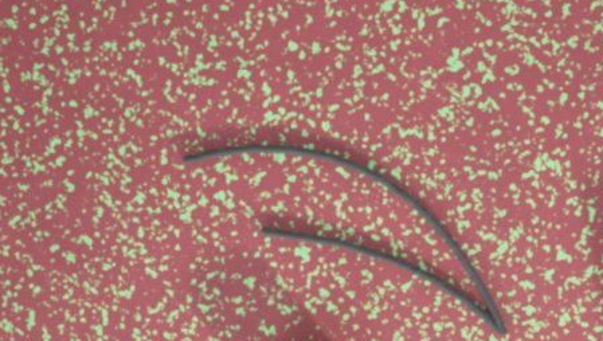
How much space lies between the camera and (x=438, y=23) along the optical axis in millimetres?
327

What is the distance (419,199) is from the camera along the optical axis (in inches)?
13.37

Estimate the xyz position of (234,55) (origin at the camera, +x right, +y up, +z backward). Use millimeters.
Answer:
(-30, 51, -338)

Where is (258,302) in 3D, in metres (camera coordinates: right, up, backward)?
(-0.021, -0.065, -0.355)

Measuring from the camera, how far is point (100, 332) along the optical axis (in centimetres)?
36.5

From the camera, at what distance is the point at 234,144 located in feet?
1.129

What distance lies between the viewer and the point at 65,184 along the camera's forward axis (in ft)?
1.164

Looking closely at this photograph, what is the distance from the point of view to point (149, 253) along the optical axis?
0.356m

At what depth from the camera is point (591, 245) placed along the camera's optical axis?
33.5 cm

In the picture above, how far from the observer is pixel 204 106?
13.49 inches

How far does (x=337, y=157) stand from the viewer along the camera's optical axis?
13.26 inches

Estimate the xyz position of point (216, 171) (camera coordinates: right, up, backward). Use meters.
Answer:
(-0.039, -0.001, -0.347)
